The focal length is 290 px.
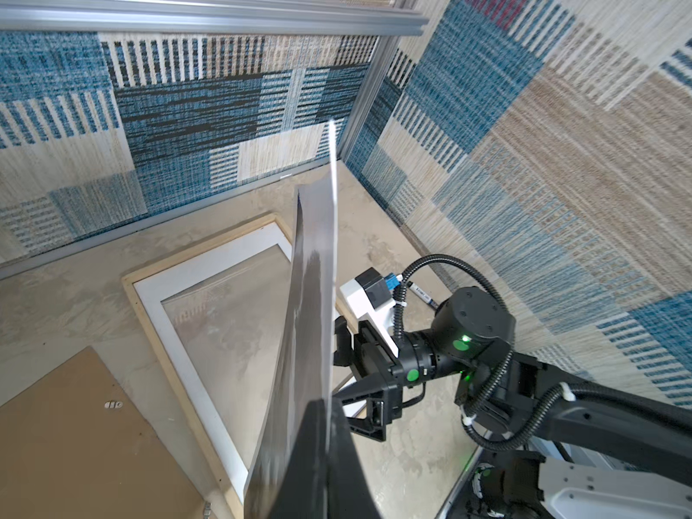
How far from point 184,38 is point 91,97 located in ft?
0.501

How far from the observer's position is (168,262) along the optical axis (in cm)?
53.5

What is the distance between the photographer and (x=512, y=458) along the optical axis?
50.2 centimetres

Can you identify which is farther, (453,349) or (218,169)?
(218,169)

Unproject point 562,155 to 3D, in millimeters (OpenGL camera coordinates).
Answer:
(384, 176, -545)

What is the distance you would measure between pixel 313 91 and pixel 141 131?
0.370 metres

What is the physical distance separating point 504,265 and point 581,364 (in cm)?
24.7

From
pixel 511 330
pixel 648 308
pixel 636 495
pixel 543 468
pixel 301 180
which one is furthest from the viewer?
pixel 301 180

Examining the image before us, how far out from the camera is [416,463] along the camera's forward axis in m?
0.546

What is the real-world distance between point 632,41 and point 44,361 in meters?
0.962

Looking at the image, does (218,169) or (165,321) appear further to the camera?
(218,169)

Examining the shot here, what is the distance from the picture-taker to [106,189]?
1.584 feet

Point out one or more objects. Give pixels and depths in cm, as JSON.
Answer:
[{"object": "brown backing board", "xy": [36, 440], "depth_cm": 36.4}]

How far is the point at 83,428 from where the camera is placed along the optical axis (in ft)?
1.272

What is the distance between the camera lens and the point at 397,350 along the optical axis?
0.341m

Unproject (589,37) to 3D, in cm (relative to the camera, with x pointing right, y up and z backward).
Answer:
(36.8, 31.6, -46.3)

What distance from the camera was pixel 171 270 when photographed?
1.745 feet

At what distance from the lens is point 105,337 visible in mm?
446
